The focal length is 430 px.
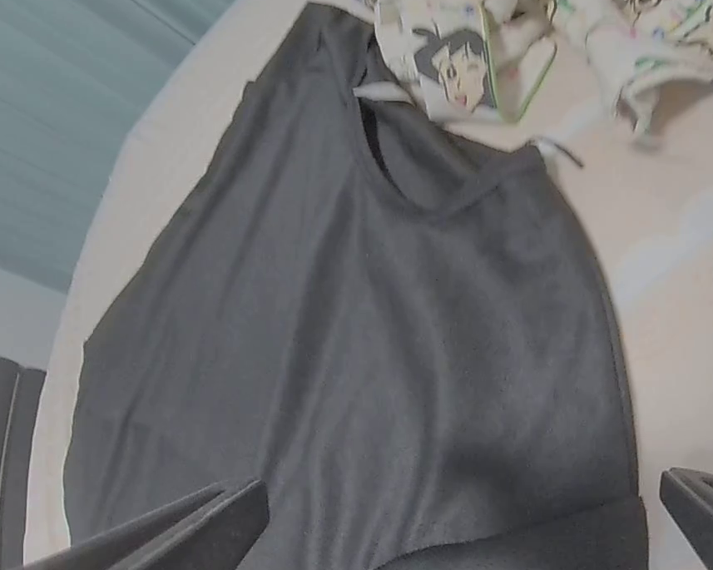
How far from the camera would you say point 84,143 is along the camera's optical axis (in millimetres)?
1737

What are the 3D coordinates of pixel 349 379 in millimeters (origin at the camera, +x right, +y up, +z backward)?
(-4, -40, -184)

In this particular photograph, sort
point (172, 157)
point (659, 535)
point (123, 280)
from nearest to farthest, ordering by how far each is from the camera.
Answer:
1. point (659, 535)
2. point (123, 280)
3. point (172, 157)

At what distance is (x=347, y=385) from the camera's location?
0.183m

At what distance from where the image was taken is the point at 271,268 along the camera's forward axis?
0.915 feet

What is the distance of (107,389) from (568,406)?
0.453m

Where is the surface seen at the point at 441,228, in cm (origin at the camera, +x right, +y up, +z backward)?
(3.6, 2.4, -18.1)

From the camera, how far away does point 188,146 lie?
59.0 centimetres

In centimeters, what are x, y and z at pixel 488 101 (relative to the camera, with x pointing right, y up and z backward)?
(5.9, 8.5, -18.2)

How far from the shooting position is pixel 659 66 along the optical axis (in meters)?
0.111

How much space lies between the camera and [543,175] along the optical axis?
0.497 feet

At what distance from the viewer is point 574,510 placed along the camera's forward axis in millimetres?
107

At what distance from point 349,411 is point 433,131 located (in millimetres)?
137

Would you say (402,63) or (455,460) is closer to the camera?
(455,460)

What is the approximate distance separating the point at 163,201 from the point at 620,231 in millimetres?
561

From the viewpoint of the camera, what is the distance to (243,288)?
0.295 metres

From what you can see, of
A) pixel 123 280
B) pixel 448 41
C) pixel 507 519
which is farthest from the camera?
pixel 123 280

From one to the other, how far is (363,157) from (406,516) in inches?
7.05

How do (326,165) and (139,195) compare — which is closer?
(326,165)

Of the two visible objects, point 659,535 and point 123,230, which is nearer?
point 659,535

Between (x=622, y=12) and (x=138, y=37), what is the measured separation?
178.9cm

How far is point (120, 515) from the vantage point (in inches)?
12.31

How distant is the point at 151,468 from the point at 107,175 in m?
1.980
